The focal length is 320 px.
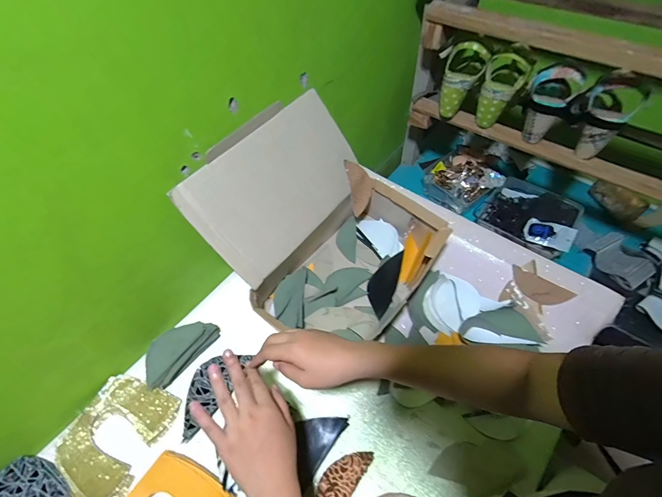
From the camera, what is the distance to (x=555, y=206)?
77.9cm

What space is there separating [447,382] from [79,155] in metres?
0.461

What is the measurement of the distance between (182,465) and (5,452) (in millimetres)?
251

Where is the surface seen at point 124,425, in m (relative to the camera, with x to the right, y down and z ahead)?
(-0.327, 0.279, 0.511)

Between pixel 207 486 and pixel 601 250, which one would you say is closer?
pixel 207 486

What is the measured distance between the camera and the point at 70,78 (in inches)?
11.76

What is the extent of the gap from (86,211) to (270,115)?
11.70 inches

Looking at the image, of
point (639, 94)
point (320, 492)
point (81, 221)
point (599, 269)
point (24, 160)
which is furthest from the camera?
point (599, 269)

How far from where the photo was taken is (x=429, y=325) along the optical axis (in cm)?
57.9

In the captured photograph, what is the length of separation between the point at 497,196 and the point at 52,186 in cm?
88.3

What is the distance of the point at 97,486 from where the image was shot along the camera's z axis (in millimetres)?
457

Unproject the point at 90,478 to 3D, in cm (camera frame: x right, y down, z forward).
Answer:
(-34.4, 32.8, 46.2)

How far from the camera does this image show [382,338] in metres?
0.573

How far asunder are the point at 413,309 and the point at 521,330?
177mm

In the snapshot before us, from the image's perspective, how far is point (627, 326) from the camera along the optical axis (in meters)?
0.676

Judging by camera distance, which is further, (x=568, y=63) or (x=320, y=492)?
(x=568, y=63)

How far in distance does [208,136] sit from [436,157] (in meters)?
0.715

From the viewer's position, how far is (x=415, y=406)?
513 millimetres

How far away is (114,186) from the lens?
377mm

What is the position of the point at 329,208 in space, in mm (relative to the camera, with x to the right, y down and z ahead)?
(-3, -75, 609)

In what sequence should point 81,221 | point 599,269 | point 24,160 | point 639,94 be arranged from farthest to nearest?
point 599,269
point 639,94
point 81,221
point 24,160

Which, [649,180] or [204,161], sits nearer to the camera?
[204,161]

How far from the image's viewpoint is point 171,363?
53.8 centimetres
